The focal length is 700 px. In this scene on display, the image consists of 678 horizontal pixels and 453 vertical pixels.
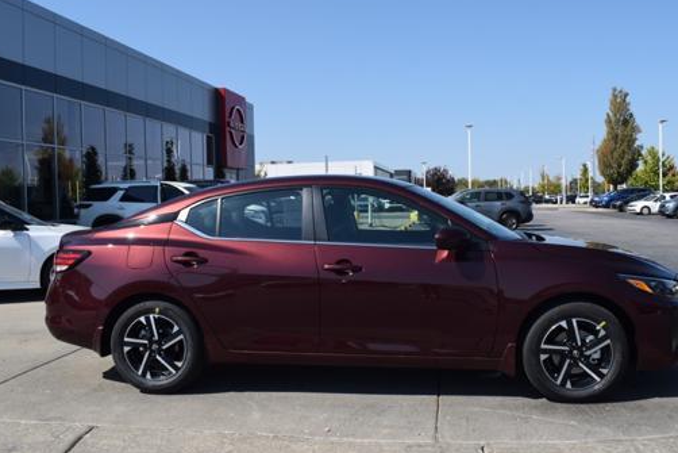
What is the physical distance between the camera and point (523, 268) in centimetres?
480

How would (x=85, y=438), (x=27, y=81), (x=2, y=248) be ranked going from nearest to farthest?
(x=85, y=438)
(x=2, y=248)
(x=27, y=81)

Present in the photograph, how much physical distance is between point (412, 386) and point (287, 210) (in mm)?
1648

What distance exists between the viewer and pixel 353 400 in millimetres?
5015

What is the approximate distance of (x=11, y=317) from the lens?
8.39 meters

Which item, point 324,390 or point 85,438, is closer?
point 85,438

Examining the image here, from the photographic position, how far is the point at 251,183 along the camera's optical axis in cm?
538

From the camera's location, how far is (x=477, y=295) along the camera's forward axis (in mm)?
4784

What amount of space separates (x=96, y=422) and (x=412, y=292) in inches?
89.3

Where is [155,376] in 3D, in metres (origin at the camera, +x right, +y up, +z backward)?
(-1.36, -1.12, -5.26)

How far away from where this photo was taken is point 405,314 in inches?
190

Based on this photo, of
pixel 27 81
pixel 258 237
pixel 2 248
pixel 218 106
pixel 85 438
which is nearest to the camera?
pixel 85 438

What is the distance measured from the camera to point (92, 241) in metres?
5.44

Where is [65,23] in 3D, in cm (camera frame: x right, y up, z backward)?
(-870, 645, -2251)

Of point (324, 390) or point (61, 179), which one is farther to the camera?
point (61, 179)

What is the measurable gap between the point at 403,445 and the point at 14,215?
287 inches

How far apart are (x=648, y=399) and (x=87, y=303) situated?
417 cm

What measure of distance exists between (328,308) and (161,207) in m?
1.58

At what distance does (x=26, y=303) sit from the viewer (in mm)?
9404

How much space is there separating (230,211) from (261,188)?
29 centimetres

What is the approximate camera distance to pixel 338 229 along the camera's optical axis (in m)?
5.08

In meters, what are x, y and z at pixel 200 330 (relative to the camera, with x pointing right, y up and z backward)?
(-1.02, -0.77, -5.18)

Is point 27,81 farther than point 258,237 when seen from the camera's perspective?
Yes
